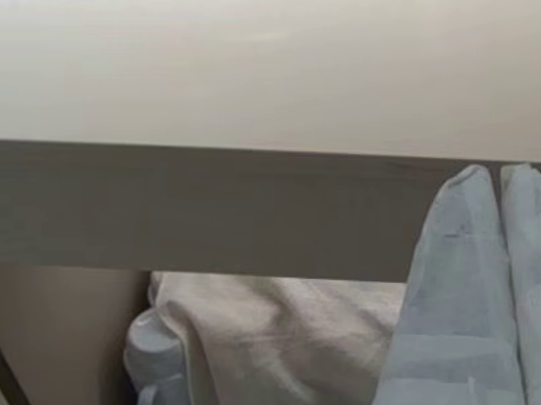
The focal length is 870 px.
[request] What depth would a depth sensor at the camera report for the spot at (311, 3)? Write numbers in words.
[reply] Fifty-six centimetres.
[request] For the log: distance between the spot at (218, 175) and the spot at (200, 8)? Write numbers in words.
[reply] Fifteen centimetres.
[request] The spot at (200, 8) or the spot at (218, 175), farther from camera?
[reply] The spot at (200, 8).
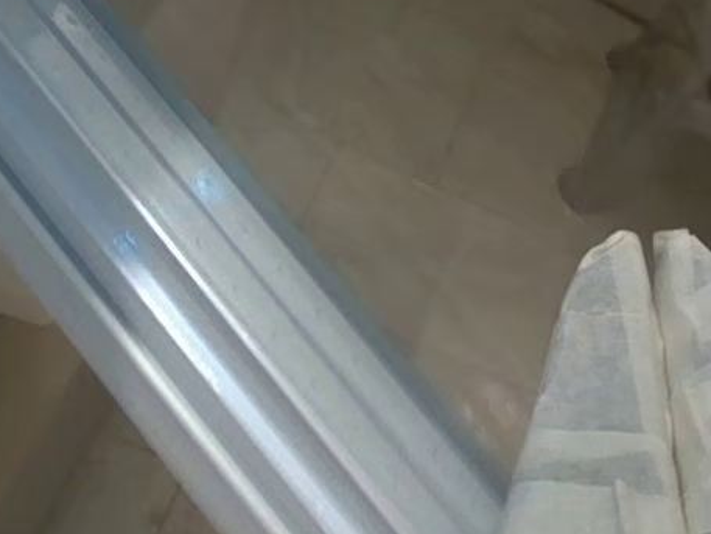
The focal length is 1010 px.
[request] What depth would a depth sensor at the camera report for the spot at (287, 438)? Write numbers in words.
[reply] Twenty-six centimetres.
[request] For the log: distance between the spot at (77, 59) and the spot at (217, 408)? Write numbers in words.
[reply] Eleven centimetres.
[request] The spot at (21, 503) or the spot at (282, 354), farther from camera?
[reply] The spot at (21, 503).
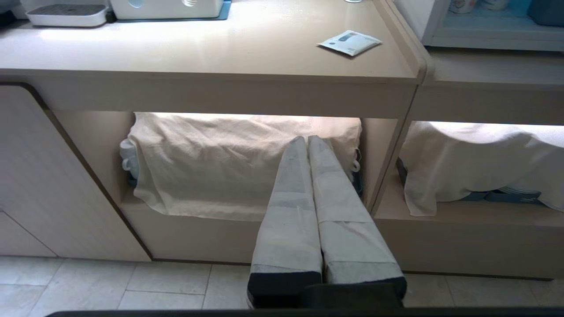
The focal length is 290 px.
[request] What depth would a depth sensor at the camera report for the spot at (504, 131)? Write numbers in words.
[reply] Eighty-two centimetres.
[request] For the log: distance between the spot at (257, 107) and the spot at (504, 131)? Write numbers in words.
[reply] Seventy-three centimetres.
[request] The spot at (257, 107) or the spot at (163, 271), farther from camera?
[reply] The spot at (163, 271).
